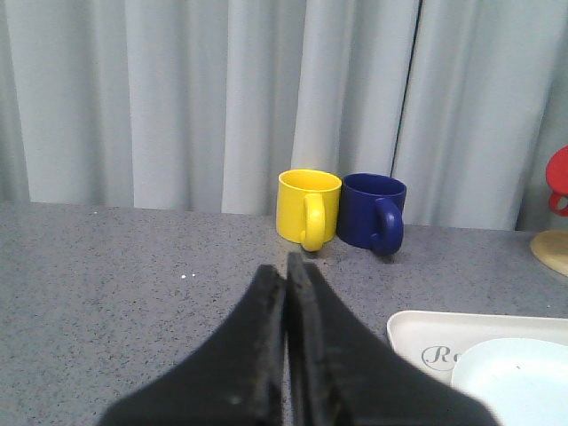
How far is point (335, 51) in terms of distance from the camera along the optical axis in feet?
1.97

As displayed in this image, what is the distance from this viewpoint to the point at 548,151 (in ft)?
2.17

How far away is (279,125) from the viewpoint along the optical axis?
2.154 ft

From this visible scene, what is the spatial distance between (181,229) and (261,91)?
8.95 inches

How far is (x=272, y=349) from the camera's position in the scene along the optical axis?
0.08m

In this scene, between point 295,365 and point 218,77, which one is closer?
point 295,365

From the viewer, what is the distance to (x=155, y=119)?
2.074 ft

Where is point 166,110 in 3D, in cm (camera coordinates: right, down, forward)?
(-17.1, -12.0, 63.1)

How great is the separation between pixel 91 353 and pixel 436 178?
520 mm

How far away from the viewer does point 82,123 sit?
0.65m

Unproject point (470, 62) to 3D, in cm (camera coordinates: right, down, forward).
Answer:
(25.9, -18.2, 61.1)

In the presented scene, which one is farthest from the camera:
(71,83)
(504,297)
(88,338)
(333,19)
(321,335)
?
(71,83)

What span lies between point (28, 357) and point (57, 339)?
27 millimetres

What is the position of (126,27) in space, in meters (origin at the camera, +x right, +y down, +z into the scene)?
(-0.211, -0.221, 0.583)

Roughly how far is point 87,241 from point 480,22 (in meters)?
0.60

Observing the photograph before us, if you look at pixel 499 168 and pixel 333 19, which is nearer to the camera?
pixel 333 19

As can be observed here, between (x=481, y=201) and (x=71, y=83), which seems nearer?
(x=71, y=83)

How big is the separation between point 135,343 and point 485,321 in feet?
1.14

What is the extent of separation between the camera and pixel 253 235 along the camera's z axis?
616 millimetres

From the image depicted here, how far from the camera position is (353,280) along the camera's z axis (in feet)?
1.72

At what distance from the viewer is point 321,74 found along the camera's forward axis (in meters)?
0.61

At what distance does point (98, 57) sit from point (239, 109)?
21.5 centimetres

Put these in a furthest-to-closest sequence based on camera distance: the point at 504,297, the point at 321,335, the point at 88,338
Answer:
the point at 504,297 > the point at 88,338 > the point at 321,335
